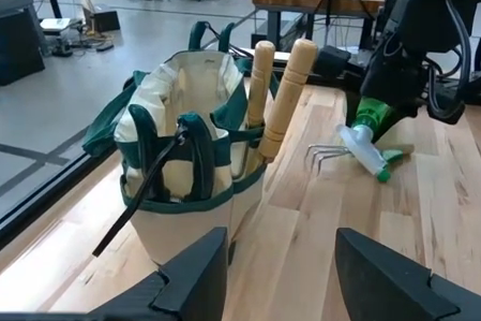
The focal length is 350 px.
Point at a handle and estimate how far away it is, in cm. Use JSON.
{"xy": [304, 52], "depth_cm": 24.4}
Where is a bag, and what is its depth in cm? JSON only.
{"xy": [204, 195], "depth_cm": 24.6}
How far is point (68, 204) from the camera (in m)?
0.405
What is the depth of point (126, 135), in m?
0.238
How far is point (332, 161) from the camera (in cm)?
47.6
